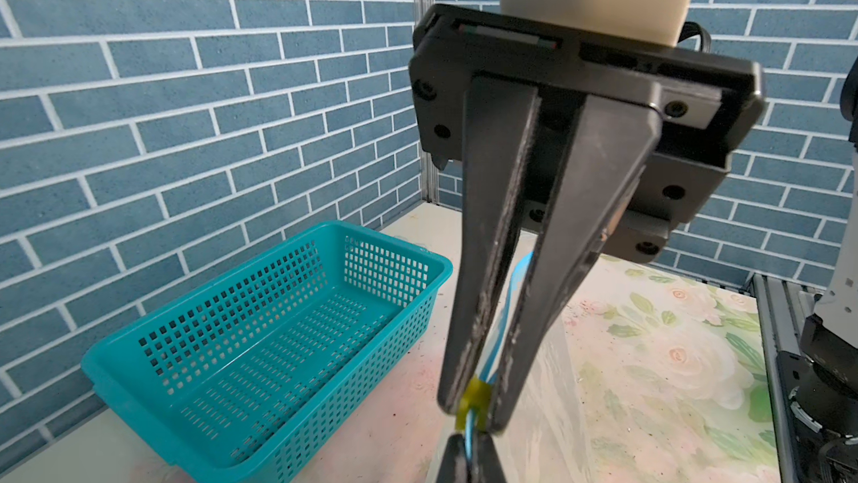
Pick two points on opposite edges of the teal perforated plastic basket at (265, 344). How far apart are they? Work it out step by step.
Physical size ≈ 35.6 cm
Edge pixels: (156, 453), (360, 227)
Size in pixels = √((360 - 156)² + (453 - 227)²) = 304 px
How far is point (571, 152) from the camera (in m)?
0.10
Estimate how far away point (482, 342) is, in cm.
10.5
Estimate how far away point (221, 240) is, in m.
0.57
